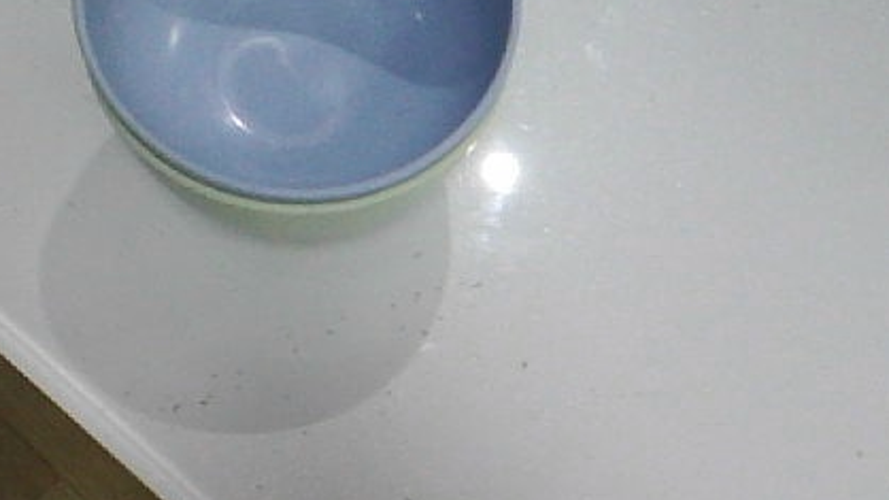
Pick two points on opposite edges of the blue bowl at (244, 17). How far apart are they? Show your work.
Actual size ≈ 13.3 cm
Opposite edges: (75, 17), (515, 17)
Apparent size = 515 - 75 = 440 px
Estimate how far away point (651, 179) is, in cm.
38.0
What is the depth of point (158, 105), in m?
0.35
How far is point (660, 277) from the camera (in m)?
0.36
